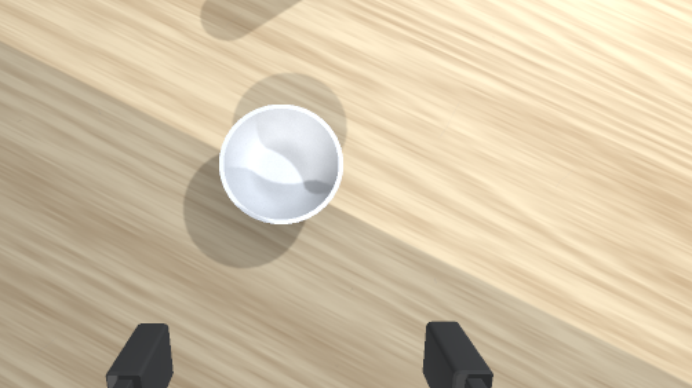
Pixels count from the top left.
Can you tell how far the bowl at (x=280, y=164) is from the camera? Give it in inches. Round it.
12 in
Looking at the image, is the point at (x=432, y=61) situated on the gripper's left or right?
Right
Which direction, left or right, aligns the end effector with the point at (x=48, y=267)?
Left
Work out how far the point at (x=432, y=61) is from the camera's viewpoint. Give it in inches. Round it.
13 in
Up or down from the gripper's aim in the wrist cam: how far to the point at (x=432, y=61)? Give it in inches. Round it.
Up 3 in
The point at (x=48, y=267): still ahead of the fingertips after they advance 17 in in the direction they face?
No
